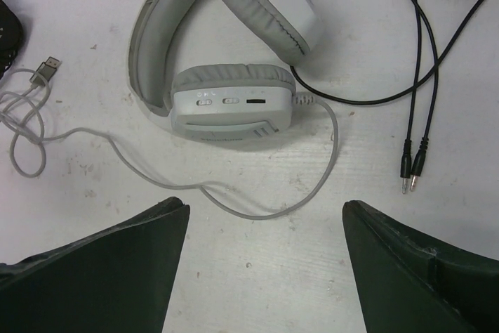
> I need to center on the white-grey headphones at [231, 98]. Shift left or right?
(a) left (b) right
a
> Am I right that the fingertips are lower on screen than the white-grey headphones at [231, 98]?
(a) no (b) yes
b
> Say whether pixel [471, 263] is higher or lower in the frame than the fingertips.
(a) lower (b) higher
a
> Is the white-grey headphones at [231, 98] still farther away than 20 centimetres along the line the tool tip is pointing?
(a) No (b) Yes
a
